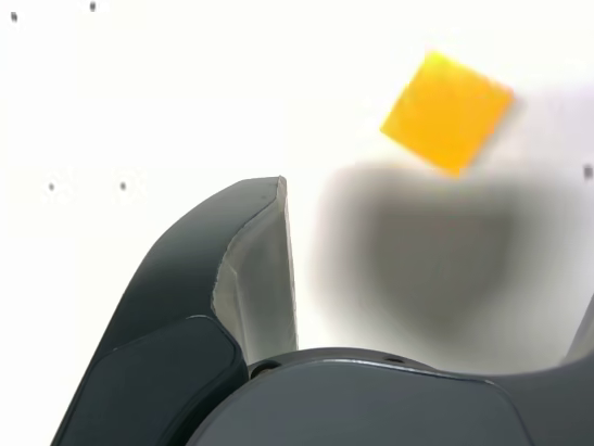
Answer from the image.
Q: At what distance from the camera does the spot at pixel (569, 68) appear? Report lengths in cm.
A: Approximately 19.8cm
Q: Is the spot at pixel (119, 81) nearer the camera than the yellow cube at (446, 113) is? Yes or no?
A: No
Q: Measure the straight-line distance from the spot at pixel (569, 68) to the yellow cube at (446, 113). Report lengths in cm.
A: Approximately 7.1cm
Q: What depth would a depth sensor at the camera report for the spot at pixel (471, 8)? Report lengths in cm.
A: Approximately 19.9cm
